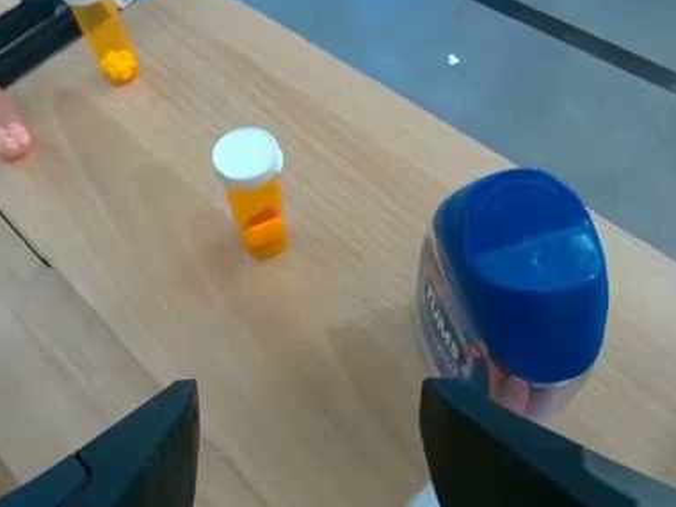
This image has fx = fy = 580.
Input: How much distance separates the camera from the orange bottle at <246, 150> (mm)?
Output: 223 mm
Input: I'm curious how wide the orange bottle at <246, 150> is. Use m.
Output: 0.022 m
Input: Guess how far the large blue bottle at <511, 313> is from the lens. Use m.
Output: 0.158 m
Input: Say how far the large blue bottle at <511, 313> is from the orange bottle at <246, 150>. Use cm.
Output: 11.7 cm
